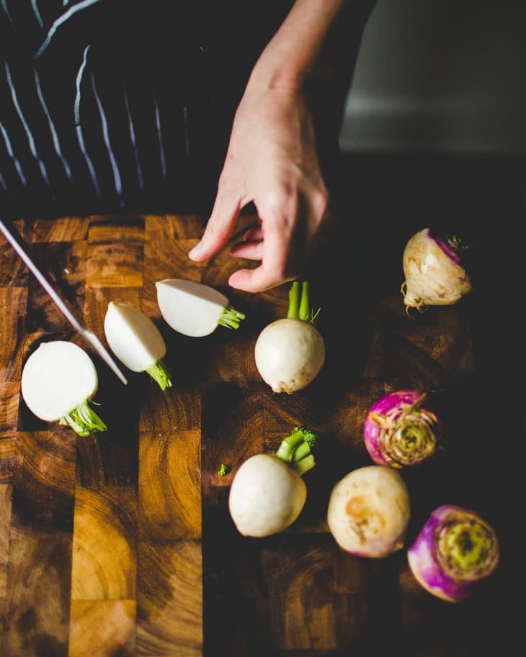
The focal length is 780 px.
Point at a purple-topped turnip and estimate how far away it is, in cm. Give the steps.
Pixel: (453, 553)
Endpoints: (434, 594), (473, 511)
Size in the image = sqrt((473 - 434)^2 + (594 - 511)^2) = 92 px
Real size: about 6.0 cm
Depth = focal length * real size / size in the image = 780 * 6.0 / 92 = 50.9 cm
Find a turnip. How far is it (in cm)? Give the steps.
Pixel: (290, 345)
Endpoints: (280, 391), (305, 281)
Size in the image = sqrt((305 - 280)^2 + (391 - 281)^2) = 113 px
Real size: about 8.1 cm
Depth = focal length * real size / size in the image = 780 * 8.1 / 113 = 55.9 cm
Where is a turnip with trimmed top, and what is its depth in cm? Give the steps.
Pixel: (272, 487)
Endpoints: (241, 533), (309, 431)
Size in the image = sqrt((309 - 241)^2 + (533 - 431)^2) = 123 px
Real size: about 8.3 cm
Depth = focal length * real size / size in the image = 780 * 8.3 / 123 = 52.6 cm
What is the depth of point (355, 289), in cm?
59.9
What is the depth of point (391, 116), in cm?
72.5
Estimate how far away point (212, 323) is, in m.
0.58
